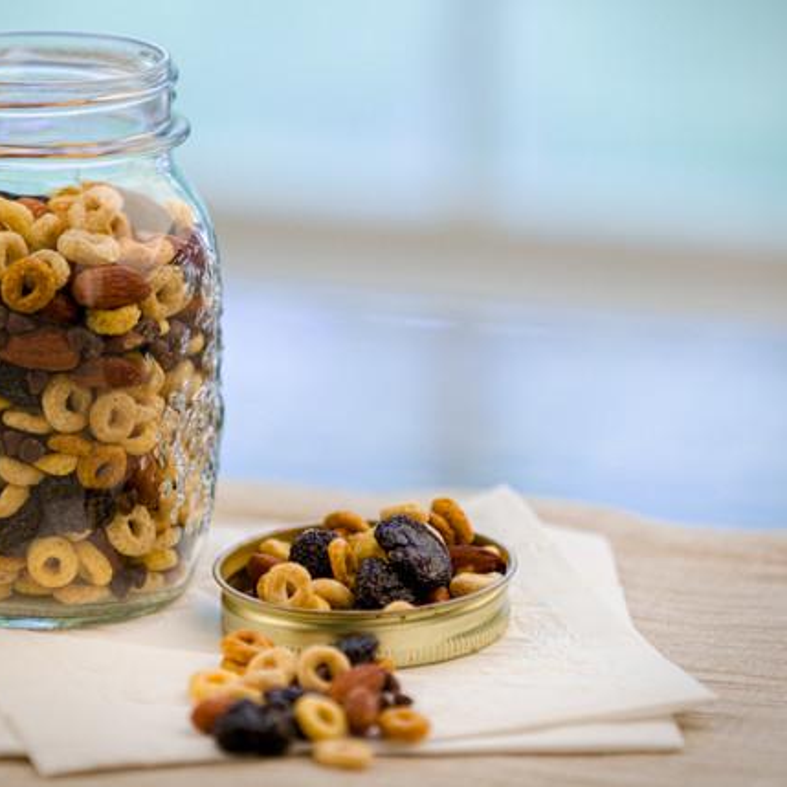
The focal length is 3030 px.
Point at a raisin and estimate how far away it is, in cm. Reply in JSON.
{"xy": [252, 731], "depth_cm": 62.5}
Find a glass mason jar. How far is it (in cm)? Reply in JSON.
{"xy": [37, 336], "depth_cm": 67.4}
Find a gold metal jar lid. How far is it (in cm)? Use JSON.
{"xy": [389, 628], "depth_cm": 66.9}
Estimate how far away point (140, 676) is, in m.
0.669
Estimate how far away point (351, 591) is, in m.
0.687
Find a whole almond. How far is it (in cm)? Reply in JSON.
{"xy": [41, 351], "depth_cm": 67.3}
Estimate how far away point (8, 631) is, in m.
0.693
